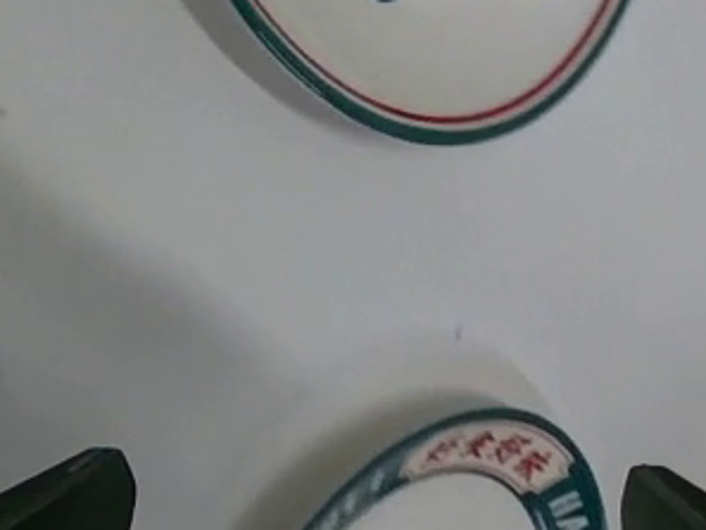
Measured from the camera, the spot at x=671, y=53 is 38.1 centimetres away.
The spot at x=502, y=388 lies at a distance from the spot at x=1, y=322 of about 18.6 centimetres.
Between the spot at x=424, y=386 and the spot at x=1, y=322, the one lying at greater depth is the spot at x=424, y=386.
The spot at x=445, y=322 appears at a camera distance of 31.2 centimetres.
